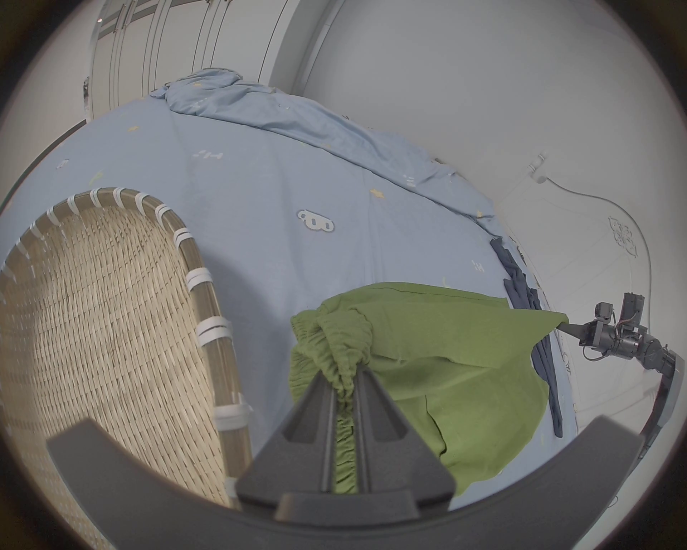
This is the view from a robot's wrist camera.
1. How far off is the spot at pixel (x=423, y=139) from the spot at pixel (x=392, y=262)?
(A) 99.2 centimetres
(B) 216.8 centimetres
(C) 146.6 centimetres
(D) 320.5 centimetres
(C) 146.6 centimetres
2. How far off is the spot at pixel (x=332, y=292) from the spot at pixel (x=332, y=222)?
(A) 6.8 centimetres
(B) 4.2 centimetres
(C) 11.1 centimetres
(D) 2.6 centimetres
(C) 11.1 centimetres
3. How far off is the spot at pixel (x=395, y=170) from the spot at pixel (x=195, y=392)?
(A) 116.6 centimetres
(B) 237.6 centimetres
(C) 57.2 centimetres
(C) 57.2 centimetres
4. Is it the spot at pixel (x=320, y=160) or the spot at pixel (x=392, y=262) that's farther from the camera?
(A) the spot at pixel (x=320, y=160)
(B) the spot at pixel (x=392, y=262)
(A) the spot at pixel (x=320, y=160)
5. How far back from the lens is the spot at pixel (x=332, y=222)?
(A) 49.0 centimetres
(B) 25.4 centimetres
(B) 25.4 centimetres
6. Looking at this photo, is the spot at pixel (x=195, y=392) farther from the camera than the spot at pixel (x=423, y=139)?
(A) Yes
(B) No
(B) No
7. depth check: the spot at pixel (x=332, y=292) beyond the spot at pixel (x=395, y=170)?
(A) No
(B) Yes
(A) No
